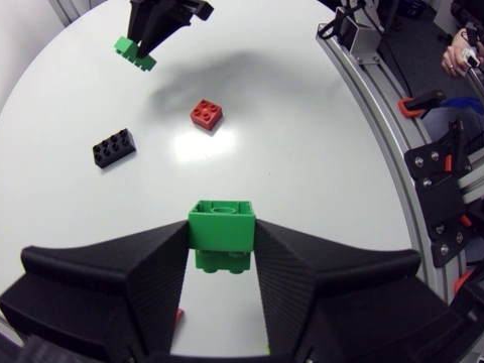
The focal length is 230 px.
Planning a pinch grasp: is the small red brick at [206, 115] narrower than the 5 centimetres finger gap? Yes.
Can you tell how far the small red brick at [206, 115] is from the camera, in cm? About 29.9 centimetres.
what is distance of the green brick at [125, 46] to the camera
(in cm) About 25.6 centimetres.
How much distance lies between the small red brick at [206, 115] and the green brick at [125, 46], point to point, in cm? About 14.5 centimetres.
